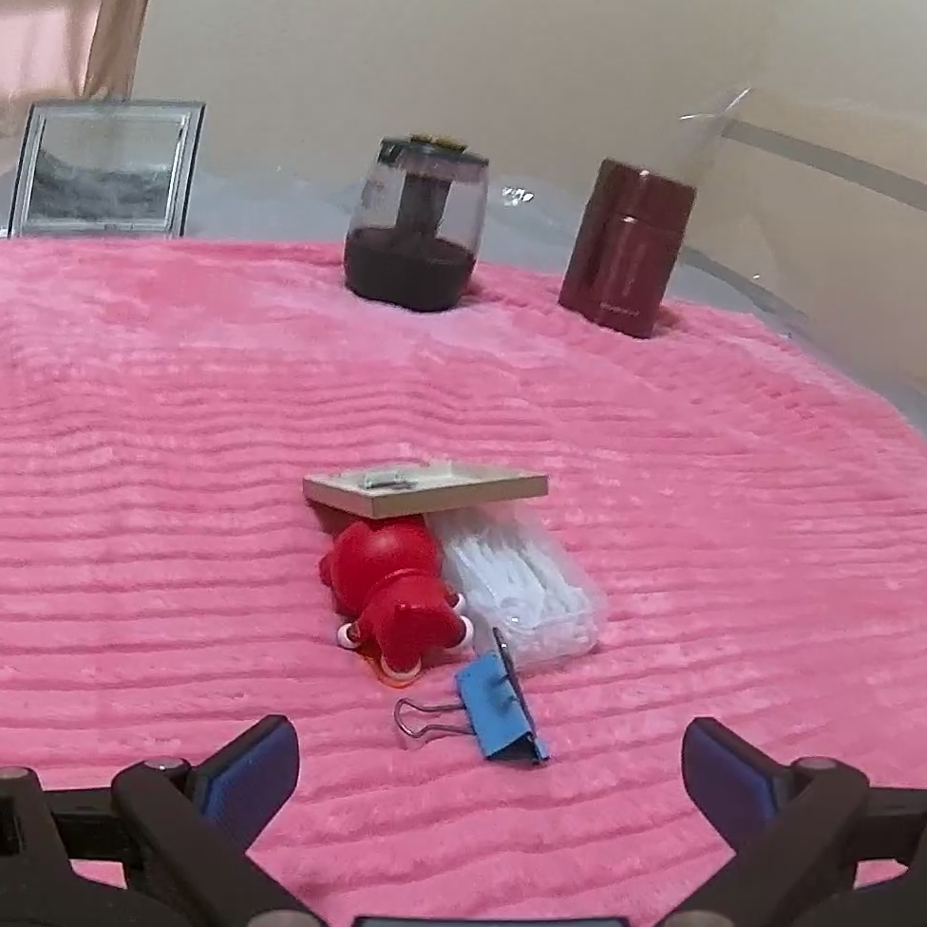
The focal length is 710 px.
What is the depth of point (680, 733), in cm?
28.0
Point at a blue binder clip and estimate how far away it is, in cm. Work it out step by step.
Position in the image: (491, 699)
Endpoints: (410, 738), (522, 694)
Size in pixels = √((522 - 410)² + (738 - 694)²) = 120 px
True size ≈ 4.3 cm
Distance from the camera = focal length × true size / size in pixels = 710 × 4.3 / 120 = 25.4 cm
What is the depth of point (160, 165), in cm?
65.2
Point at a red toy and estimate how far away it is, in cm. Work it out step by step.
Position in the image: (380, 571)
Endpoints: (355, 520), (421, 670)
Size in pixels = √((421 - 355)² + (670 - 520)²) = 164 px
True size ≈ 6.5 cm
Distance from the camera = focal length × true size / size in pixels = 710 × 6.5 / 164 = 28.1 cm
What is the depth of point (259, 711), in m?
0.237
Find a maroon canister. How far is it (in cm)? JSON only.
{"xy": [633, 223], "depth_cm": 67.9}
